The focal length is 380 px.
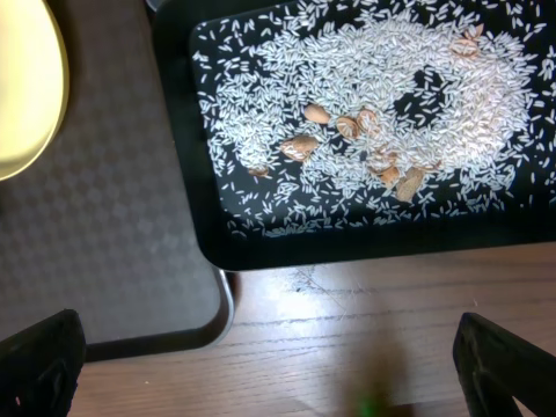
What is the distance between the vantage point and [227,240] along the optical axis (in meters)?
0.302

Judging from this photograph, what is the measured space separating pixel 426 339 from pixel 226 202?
0.654 ft

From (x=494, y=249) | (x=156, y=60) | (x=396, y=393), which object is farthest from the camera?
(x=396, y=393)

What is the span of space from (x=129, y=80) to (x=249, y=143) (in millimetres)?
104

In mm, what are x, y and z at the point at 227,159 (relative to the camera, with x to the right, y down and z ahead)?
(-39, -38, 288)

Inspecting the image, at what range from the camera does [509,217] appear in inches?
10.78

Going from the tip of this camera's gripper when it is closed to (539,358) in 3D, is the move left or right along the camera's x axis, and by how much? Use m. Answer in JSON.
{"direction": "right", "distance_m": 0.052}

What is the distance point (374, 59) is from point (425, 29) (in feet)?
0.118

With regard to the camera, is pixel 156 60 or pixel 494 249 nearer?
pixel 156 60

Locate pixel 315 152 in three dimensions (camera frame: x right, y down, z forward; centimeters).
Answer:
(2.7, -4.1, 27.8)

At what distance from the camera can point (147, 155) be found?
29.6 cm

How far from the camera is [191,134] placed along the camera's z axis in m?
0.280

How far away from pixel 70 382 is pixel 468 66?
27.4cm

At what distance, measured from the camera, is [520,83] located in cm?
24.9

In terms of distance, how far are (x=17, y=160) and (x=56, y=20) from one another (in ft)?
0.391

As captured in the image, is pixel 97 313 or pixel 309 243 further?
pixel 97 313

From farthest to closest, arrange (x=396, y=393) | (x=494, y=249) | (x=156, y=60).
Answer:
(x=396, y=393) → (x=494, y=249) → (x=156, y=60)

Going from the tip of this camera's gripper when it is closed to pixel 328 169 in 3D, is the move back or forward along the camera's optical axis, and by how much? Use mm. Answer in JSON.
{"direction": "forward", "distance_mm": 185}

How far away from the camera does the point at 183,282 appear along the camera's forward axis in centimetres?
32.5

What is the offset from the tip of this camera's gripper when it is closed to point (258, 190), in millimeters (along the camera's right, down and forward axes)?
(-11, -48, 197)

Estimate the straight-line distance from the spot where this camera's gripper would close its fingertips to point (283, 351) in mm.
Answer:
255

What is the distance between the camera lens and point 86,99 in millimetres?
288

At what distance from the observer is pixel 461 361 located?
0.095 meters

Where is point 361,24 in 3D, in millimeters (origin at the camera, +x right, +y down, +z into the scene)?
(56, -122, 251)

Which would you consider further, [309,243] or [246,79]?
[309,243]

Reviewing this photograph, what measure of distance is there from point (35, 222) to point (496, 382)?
14.17 inches

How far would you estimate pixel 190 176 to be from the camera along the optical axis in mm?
281
